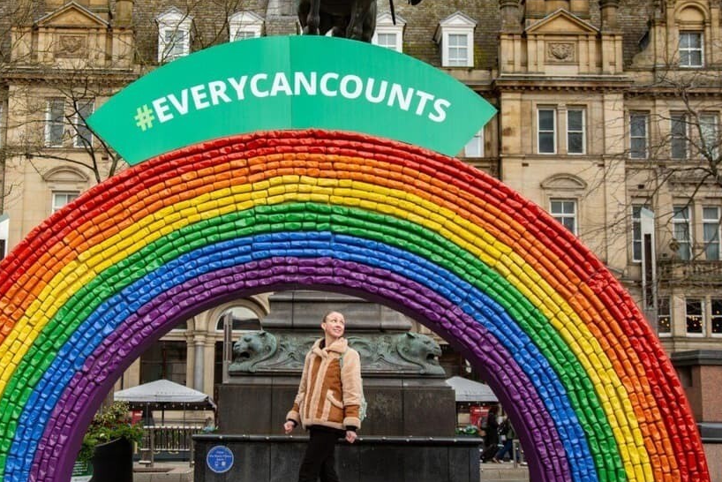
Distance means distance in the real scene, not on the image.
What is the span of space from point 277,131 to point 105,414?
25.0ft

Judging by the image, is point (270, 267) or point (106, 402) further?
point (106, 402)

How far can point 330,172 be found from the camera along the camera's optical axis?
1011cm

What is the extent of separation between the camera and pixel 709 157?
23685 millimetres

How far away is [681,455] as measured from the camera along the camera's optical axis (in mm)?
10154

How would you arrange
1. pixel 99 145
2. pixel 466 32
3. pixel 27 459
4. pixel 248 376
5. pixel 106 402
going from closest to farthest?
pixel 27 459, pixel 248 376, pixel 106 402, pixel 99 145, pixel 466 32

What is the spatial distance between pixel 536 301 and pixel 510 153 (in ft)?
121

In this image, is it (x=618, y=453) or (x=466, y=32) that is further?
(x=466, y=32)

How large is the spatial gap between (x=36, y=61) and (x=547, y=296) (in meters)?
33.0

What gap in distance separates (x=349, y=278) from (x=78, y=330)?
245cm

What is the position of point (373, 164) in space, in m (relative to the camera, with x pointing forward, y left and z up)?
(10.13, -0.11, 0.68)

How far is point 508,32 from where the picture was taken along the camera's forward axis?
1849 inches

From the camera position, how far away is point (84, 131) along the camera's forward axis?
41262 mm

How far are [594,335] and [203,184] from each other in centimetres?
374

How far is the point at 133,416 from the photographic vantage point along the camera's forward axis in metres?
33.9

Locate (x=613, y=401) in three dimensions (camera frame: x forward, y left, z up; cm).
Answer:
(1012, -224, -142)

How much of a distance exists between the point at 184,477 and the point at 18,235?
24874mm

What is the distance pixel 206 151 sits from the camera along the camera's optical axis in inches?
396

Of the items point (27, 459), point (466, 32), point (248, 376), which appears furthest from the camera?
point (466, 32)

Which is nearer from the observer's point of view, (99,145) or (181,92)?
(181,92)

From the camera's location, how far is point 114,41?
45.8 meters

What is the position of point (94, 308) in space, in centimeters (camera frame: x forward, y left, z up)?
(992, 237, -60)

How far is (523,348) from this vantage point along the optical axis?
1018 centimetres
